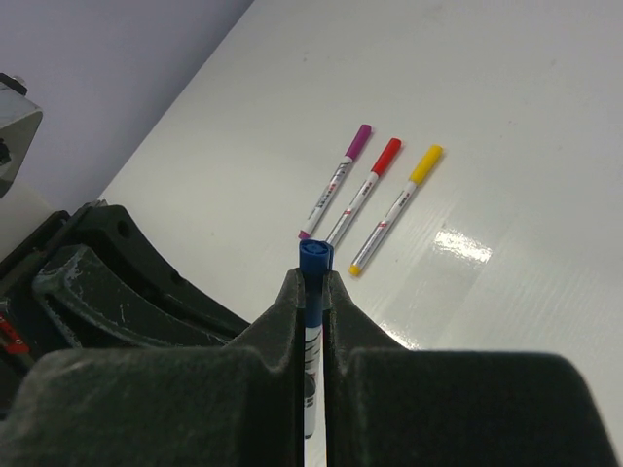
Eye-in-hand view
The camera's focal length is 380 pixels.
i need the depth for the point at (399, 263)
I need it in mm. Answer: 332 mm.
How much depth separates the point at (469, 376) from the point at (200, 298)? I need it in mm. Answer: 142 mm.
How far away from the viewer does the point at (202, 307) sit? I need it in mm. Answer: 171 mm.
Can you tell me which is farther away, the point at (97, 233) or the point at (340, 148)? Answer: The point at (340, 148).
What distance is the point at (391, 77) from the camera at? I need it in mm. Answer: 434 mm.
